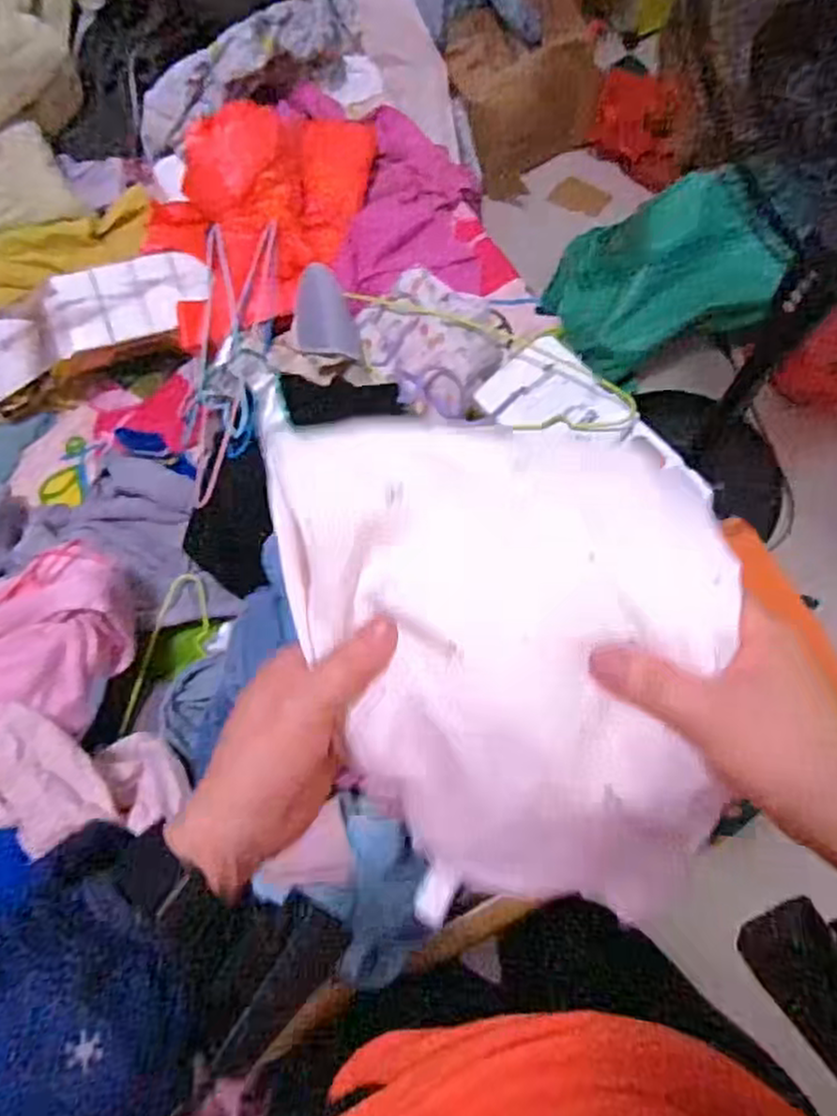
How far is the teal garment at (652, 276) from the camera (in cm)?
120.5
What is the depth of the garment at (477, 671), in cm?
33.2
